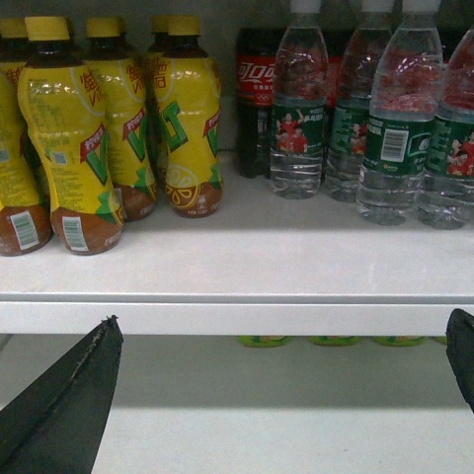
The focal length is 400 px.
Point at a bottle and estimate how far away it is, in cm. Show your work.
Location: (60, 96)
Endpoints: (34, 142), (104, 123)
Size in pixels = sqrt((104 - 34)**2 + (142 - 123)**2) = 73 px
Actual size ~ 5.9 cm
Distance = focal length * actual size / size in pixels = 400 * 5.9 / 73 = 32.3 cm
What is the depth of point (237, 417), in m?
0.515
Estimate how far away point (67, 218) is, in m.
0.357
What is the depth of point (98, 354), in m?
0.085
